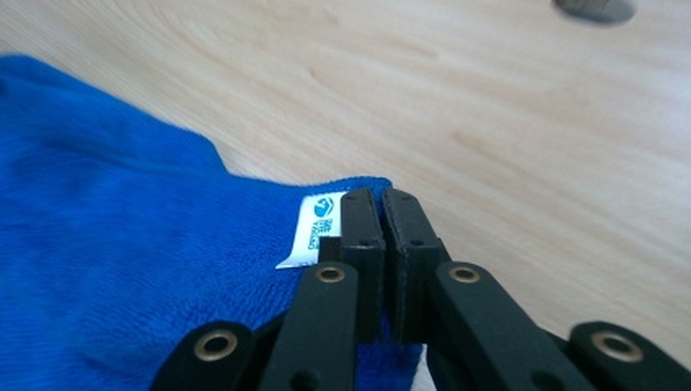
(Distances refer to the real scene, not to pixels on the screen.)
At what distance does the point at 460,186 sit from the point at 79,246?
14.8 cm

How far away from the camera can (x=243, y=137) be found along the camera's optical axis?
0.592 feet

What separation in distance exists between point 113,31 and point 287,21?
0.396 feet

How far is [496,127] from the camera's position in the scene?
0.18 m

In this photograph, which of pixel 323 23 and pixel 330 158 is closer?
pixel 330 158

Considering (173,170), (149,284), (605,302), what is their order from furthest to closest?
1. (173,170)
2. (605,302)
3. (149,284)

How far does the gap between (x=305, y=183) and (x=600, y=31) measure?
8.17 inches

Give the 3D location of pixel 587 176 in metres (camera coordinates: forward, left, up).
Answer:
(0.158, -0.109, 0.008)

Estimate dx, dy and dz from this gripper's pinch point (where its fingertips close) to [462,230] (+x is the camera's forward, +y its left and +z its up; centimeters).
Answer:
(3.3, -3.9, -0.8)

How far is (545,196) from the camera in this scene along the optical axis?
6.02 inches

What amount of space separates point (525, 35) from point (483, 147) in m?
0.10

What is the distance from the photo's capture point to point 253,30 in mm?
235

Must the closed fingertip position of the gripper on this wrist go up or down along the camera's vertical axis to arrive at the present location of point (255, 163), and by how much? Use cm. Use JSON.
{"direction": "up", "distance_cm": 2.2}

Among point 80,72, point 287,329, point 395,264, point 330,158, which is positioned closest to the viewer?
point 287,329

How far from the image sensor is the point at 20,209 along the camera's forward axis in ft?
0.47

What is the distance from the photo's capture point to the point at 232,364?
0.05 m

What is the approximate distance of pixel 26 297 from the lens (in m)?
0.11

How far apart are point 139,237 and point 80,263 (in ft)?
0.06

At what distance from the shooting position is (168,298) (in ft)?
0.32

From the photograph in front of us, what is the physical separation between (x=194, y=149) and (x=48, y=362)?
93 mm

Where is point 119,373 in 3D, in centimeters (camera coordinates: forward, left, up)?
(8.8, 5.6, -4.5)

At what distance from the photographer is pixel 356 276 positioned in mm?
69

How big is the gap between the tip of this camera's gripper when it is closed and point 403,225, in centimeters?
2.9

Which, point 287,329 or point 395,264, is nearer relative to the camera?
point 287,329

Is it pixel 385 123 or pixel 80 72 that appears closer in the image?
pixel 385 123

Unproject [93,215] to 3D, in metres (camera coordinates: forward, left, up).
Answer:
(0.132, 0.094, -0.008)

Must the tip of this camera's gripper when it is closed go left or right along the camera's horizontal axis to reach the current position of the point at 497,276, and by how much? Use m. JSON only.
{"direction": "right", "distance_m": 0.049}
